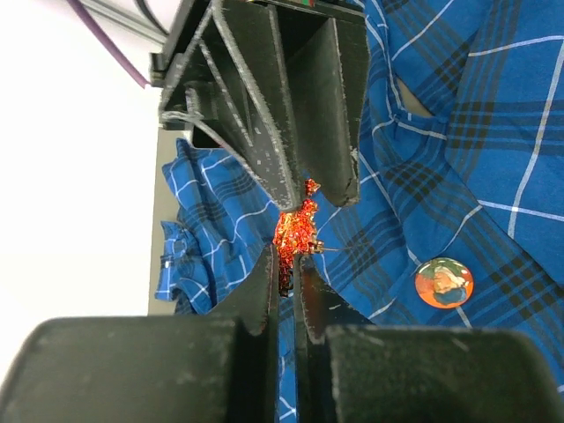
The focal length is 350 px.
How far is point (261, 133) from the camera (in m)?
0.126
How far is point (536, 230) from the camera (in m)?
0.242
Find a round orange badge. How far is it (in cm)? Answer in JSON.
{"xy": [443, 279], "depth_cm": 27.9}
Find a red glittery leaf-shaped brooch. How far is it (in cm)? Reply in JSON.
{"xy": [296, 231], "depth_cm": 13.0}
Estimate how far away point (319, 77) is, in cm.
15.8
